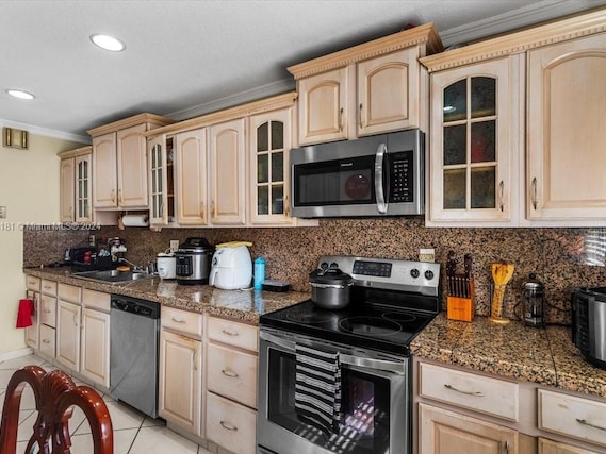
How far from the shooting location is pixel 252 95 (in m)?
2.73

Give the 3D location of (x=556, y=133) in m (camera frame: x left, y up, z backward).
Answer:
(-1.03, 0.38, -1.42)

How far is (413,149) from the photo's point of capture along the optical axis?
1697 mm

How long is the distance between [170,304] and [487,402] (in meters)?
1.81

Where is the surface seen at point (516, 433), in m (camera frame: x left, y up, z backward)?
(-0.74, -0.72, -1.21)

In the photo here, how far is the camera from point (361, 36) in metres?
1.93

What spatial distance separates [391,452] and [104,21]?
94.8 inches

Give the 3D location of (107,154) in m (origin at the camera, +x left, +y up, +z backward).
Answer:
(1.86, 0.69, -3.36)

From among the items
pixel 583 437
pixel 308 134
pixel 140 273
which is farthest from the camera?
pixel 140 273

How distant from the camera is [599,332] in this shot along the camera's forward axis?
1.14 metres

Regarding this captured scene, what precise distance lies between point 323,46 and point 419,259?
1346 millimetres

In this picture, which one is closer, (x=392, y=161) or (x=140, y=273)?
(x=392, y=161)

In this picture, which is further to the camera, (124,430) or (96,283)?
(96,283)

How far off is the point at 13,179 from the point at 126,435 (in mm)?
2858

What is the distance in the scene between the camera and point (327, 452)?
62.2 inches

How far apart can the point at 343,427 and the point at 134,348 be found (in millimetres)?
1638

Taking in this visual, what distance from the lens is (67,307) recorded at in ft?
10.2

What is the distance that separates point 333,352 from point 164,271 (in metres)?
1.91

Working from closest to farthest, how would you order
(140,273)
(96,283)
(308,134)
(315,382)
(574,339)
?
(574,339)
(315,382)
(308,134)
(96,283)
(140,273)

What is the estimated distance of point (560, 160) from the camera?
1.41 meters

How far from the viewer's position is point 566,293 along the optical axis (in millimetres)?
1622

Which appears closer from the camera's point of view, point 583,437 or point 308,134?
point 583,437

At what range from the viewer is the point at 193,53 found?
213 cm
